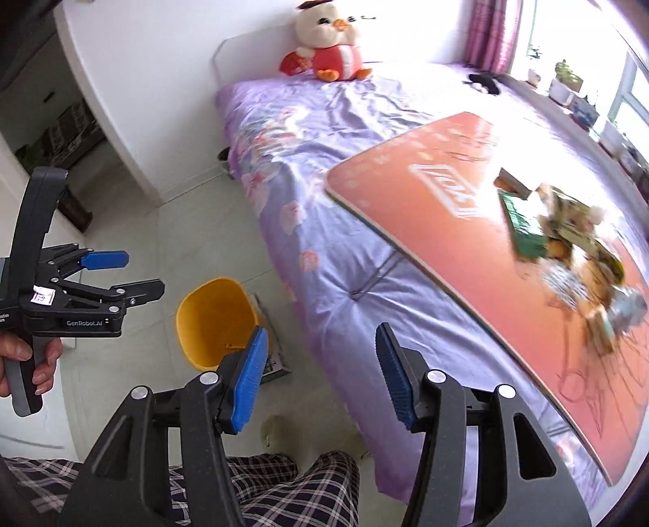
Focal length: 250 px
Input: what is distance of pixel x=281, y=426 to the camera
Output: 27.5 in
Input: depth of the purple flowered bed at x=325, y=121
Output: 29.0 in
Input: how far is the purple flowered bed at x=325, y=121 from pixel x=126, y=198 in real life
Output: 64.9 in
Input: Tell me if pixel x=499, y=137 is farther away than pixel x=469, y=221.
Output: yes
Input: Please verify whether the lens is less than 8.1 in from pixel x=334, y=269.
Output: no
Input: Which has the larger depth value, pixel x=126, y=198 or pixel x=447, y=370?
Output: pixel x=126, y=198
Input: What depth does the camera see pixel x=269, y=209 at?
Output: 22.9 in
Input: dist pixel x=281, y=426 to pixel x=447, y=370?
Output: 23.9 in
